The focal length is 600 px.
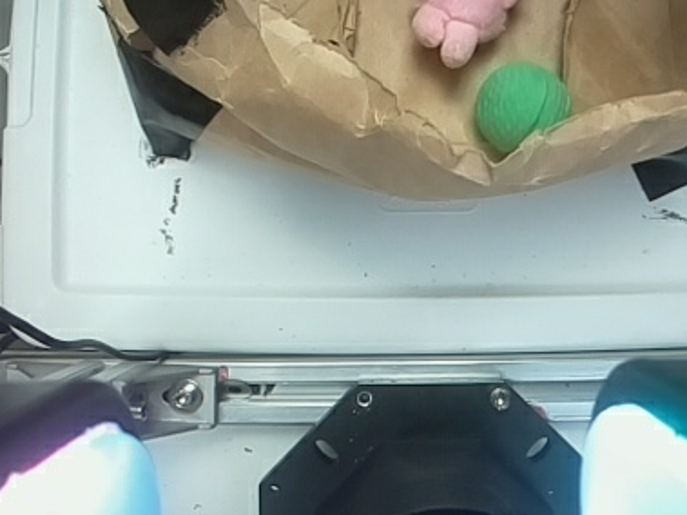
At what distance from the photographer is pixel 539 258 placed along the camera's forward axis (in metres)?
0.282

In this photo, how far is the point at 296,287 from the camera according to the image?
286 mm

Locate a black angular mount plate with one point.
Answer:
(414, 490)

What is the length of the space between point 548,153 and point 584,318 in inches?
5.65

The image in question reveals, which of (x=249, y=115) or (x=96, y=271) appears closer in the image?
(x=249, y=115)

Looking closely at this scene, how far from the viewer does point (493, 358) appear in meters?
0.284

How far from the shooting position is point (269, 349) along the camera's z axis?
28.6 centimetres

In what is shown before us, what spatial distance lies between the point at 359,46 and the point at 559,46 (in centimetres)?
9.7

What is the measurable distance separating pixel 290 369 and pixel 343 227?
0.071 metres

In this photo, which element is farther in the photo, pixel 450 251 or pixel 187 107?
pixel 450 251

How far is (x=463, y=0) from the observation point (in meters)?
0.253

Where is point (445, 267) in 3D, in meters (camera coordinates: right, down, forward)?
(0.048, 0.005, 0.283)

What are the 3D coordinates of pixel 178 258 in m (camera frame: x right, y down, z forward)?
(-0.079, 0.001, 0.287)

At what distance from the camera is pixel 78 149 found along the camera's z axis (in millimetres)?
287

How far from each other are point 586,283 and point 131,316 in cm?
21.7

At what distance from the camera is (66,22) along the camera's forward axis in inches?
11.25

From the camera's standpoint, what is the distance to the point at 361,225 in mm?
284

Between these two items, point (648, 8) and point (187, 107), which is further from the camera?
point (648, 8)
